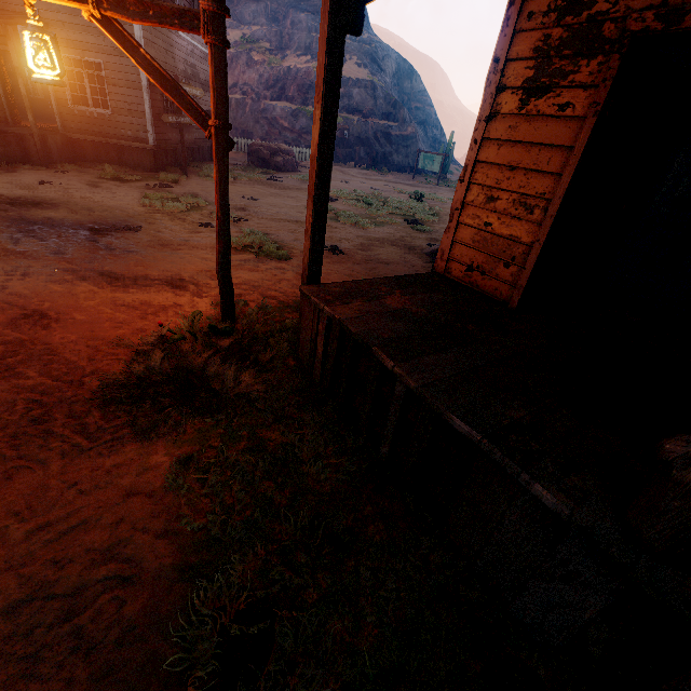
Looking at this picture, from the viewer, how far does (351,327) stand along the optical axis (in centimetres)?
280

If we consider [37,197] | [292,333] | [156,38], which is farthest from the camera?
[156,38]

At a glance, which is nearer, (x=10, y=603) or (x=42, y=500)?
(x=10, y=603)

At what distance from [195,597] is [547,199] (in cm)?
405

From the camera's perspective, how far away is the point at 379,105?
32062 mm

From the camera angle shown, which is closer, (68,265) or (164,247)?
(68,265)

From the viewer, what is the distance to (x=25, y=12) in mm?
11031

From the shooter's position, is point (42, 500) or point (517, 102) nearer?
point (42, 500)

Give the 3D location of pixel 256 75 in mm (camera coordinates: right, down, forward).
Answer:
(-8129, -24683, 31531)

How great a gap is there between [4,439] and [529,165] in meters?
5.03

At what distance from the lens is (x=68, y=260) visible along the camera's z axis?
18.5 feet

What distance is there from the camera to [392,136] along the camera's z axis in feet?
102

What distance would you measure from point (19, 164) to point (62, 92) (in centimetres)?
322

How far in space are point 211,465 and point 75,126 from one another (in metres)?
16.1

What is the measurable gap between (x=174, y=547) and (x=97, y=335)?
9.58 ft

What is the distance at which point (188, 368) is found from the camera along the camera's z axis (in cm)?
323

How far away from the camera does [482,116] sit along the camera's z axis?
357cm

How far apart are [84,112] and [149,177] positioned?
3.25m

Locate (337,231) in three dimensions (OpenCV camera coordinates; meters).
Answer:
(-0.23, -3.27, 9.91)

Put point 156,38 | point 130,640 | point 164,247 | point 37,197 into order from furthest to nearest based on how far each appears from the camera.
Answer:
point 156,38
point 37,197
point 164,247
point 130,640

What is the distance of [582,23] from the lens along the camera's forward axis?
2.77 metres

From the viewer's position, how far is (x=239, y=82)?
32.0 meters

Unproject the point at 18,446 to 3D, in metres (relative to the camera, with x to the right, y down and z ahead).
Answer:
(-2.47, 0.76, 2.62)
